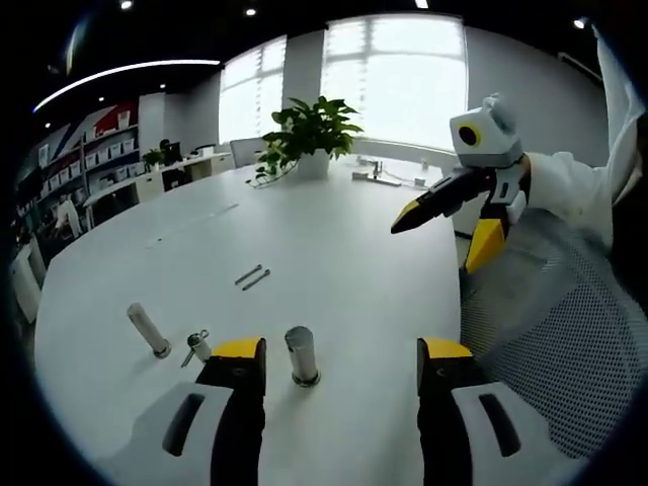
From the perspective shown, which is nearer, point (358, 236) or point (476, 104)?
point (358, 236)

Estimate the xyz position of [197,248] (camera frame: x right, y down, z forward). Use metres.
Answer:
(-0.269, 0.002, 0.348)

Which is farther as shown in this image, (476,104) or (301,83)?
(301,83)

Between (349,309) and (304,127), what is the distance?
0.76 meters

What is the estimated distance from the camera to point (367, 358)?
18.9cm

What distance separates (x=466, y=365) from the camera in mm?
71

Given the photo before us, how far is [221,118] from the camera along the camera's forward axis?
3.08 metres

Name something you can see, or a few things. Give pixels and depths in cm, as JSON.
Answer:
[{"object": "cotter pin", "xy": [193, 349], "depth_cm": 11.7}]

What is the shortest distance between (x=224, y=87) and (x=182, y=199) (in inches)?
151.89

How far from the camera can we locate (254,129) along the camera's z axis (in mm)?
2904

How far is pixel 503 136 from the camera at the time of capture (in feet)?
0.47

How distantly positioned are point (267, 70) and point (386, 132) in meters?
2.17

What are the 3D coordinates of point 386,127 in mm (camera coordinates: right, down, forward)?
(552, -1372, 2125)

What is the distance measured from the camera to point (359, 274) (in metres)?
0.31

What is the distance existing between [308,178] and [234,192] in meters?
0.32

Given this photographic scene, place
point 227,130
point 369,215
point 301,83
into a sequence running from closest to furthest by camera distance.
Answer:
point 369,215 < point 301,83 < point 227,130

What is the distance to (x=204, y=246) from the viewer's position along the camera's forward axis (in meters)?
0.36

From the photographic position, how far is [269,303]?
24.8 cm
